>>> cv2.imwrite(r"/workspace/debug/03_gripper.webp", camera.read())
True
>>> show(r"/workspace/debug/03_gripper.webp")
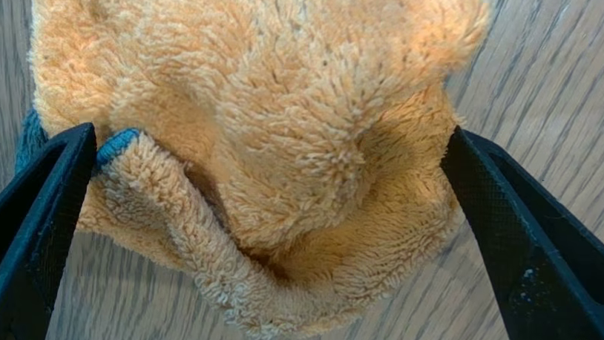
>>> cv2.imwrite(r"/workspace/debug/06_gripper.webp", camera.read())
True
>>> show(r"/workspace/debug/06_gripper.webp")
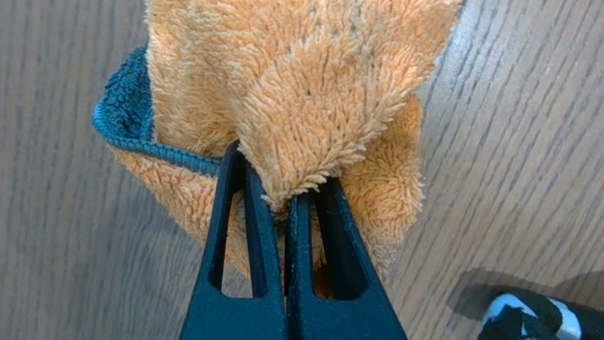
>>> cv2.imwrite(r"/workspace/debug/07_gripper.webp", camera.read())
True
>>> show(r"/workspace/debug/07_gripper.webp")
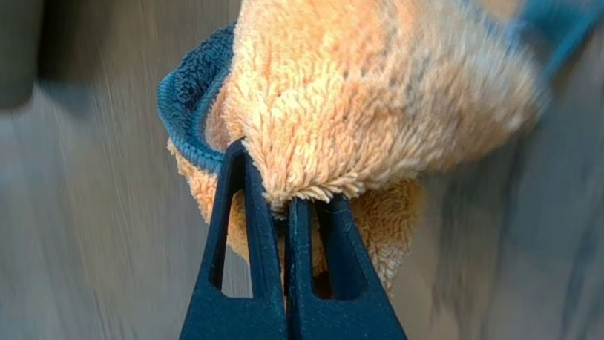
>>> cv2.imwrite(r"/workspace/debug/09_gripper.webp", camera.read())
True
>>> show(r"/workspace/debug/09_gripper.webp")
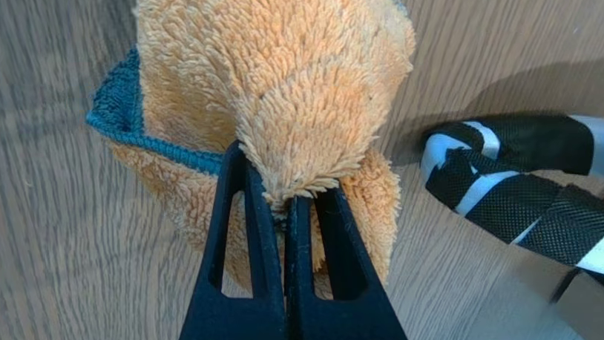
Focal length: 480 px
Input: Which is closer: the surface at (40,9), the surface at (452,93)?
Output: the surface at (40,9)
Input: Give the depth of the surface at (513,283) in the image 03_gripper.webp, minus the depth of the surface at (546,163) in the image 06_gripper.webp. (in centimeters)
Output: -17 cm
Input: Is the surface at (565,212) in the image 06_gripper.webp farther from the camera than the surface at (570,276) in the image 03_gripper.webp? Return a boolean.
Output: true
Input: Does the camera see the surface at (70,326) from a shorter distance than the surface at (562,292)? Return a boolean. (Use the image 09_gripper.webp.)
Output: true
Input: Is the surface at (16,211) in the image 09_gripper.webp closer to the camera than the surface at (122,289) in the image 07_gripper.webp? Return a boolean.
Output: true
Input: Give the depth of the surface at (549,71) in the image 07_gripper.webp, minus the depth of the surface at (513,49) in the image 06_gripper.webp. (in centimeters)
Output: -6 cm
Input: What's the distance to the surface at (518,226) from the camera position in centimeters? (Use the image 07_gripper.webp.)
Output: roughly 22 cm
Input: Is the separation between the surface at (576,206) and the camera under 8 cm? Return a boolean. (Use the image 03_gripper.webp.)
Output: false
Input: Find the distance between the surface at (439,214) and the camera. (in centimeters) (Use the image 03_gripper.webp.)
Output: roughly 12 cm
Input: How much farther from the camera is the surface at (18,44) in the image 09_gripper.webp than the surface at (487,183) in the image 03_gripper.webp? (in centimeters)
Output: 7 cm
